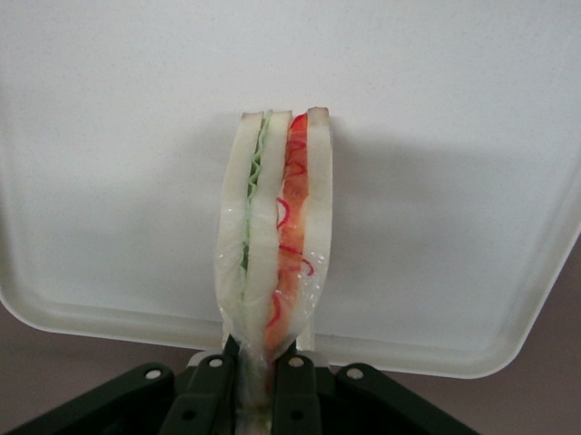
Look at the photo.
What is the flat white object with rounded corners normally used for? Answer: Holding or carrying items, such as food.
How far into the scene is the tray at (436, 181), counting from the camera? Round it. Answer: Roughly 22 cm.
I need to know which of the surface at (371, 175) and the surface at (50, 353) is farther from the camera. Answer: The surface at (50, 353).
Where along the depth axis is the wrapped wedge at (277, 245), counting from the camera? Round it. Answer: Roughly 13 cm.
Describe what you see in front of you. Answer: My black gripper is at the bottom of the view, with a sandwich in clear wrapping between its fingers. The sandwich has white bread with green and orange-red layers. Behind it is a white tray with rounded corners on a brownish surface.
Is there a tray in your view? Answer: Yes, there is.
